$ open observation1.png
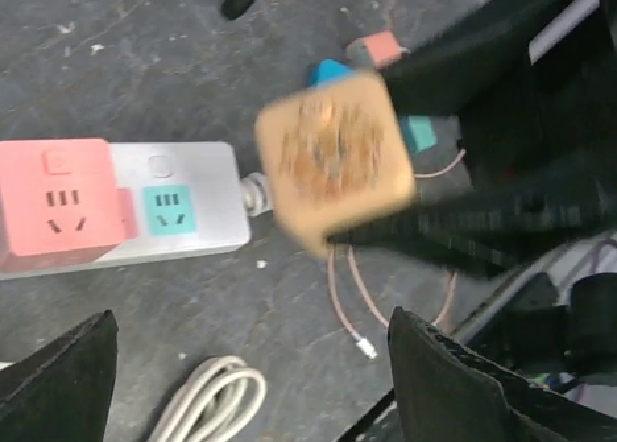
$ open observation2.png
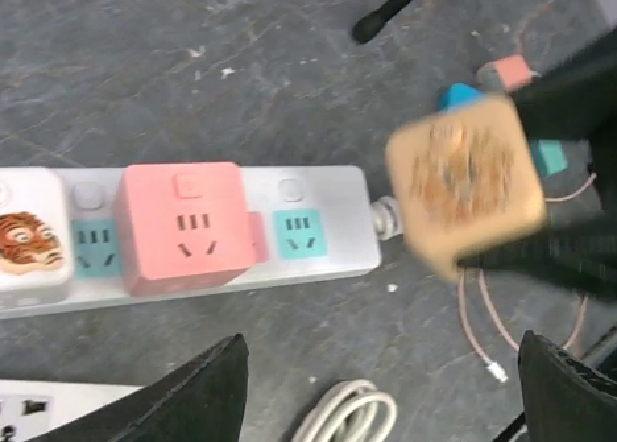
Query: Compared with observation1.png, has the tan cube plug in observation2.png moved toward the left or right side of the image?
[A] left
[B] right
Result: [B] right
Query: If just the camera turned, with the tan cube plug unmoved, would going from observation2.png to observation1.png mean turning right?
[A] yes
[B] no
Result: [A] yes
